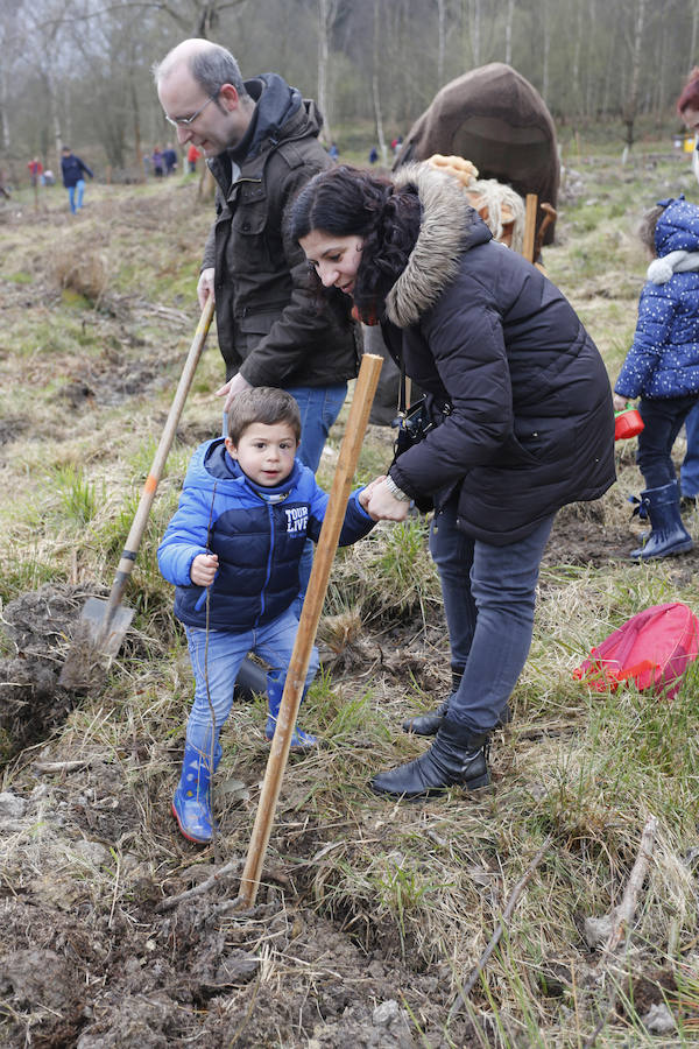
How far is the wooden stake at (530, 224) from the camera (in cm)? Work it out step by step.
Opposite edges: (532, 194), (528, 260)
True span ≈ 37.9 cm
Apparent span = sqrt((532 - 528)^2 + (260 - 194)^2) = 66 px
Focal length ≈ 780 px
Distance = focal length * true span / apparent span = 780 * 37.9 / 66 = 447.9 cm
